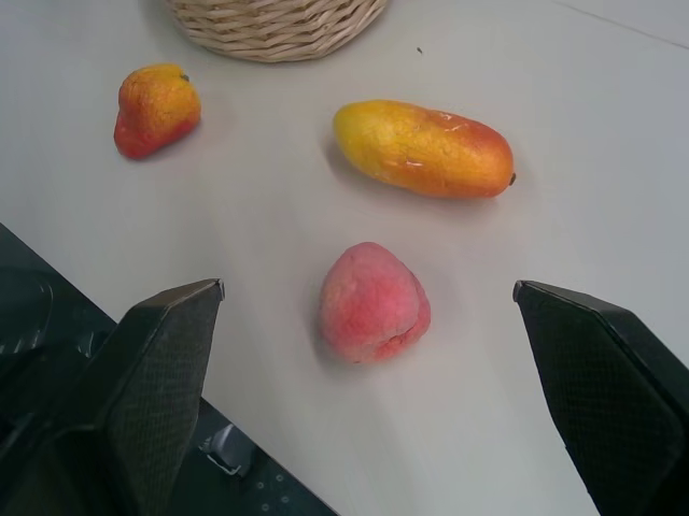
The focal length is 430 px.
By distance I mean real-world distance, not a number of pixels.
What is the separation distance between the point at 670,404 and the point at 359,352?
16.0 cm

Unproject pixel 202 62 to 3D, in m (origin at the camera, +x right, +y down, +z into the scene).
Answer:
(-0.114, -0.164, 0.355)

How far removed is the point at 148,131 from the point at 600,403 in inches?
11.99

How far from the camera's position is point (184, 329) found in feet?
0.258

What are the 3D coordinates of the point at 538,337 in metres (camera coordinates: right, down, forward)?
(0.044, 0.018, 0.092)

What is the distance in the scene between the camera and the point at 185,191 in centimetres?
30.6

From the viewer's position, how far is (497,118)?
0.299 meters

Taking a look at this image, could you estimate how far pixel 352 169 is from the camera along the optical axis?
29.5cm

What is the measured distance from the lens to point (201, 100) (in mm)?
336

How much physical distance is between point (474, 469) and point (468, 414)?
26 millimetres

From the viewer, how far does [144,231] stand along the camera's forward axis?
29.7cm

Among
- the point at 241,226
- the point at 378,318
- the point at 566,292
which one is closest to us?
the point at 566,292

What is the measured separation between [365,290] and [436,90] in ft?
0.628

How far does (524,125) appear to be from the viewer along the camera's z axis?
29.4cm

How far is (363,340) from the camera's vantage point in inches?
8.02

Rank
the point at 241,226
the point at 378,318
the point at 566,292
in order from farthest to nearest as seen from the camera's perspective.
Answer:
1. the point at 241,226
2. the point at 378,318
3. the point at 566,292

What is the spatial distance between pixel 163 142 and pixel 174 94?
37 mm

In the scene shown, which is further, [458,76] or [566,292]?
[458,76]

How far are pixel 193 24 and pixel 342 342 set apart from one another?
0.946 feet

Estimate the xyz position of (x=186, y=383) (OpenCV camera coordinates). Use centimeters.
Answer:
(-2.8, 2.3, 7.8)

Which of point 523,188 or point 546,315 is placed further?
point 523,188

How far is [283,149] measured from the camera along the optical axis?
0.310 metres
